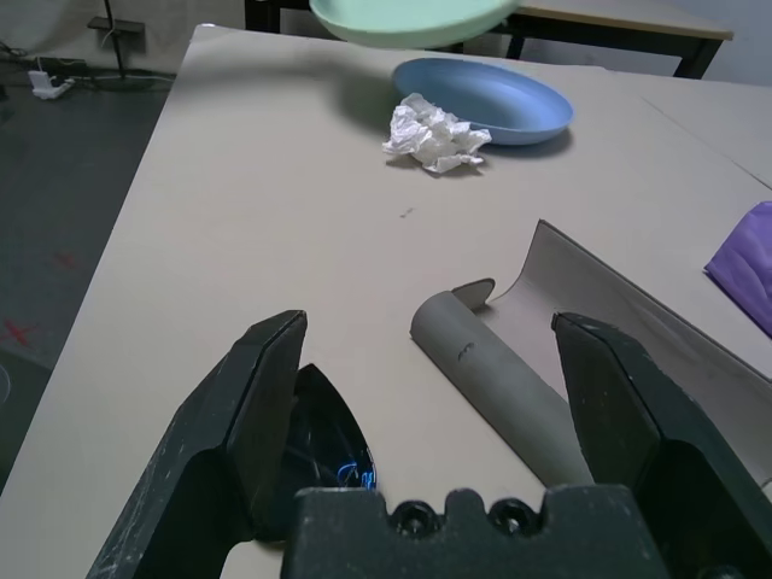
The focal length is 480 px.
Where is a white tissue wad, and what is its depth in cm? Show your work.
Location: (427, 133)
Endpoints: (425, 167), (448, 113)
Apparent size = √((448 - 425)² + (167 - 113)²) = 59 px
True size ≈ 5.1 cm
Distance = focal length · true size / apparent size = 480 · 5.1 / 59 = 41.5 cm
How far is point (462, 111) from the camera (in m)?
0.491
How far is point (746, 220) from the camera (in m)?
0.315
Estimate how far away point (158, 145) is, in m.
0.356
